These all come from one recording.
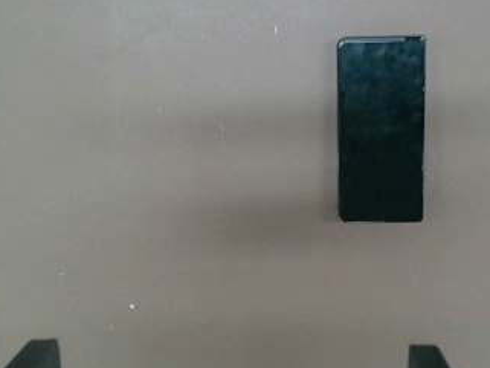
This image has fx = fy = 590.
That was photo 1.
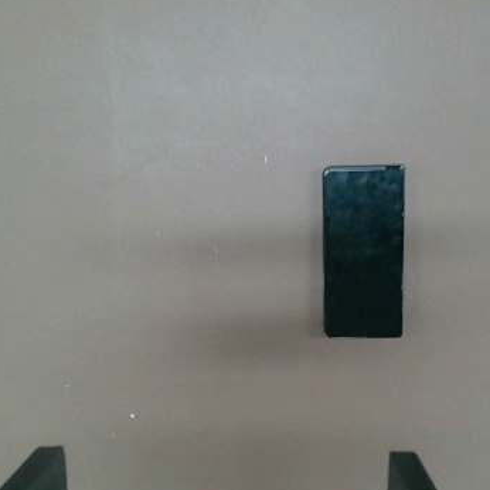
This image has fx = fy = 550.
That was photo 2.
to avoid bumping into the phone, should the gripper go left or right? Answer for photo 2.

Left.

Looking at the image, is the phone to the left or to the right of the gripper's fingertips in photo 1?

Right.

